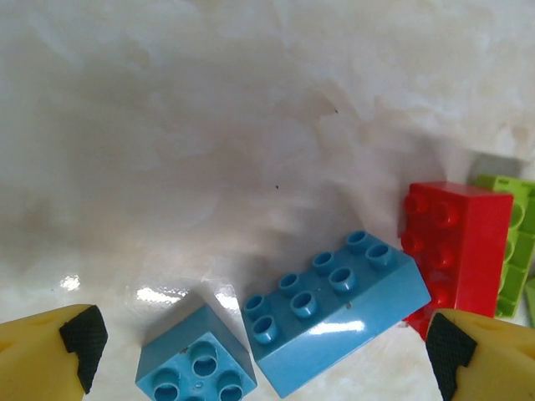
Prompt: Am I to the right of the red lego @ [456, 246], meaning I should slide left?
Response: no

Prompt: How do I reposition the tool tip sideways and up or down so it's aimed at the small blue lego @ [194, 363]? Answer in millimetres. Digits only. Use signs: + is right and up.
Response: [-24, -25]

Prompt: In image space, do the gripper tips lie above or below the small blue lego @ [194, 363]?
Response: above

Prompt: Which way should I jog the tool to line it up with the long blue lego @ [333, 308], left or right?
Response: right

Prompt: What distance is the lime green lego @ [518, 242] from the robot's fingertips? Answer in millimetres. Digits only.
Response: 129

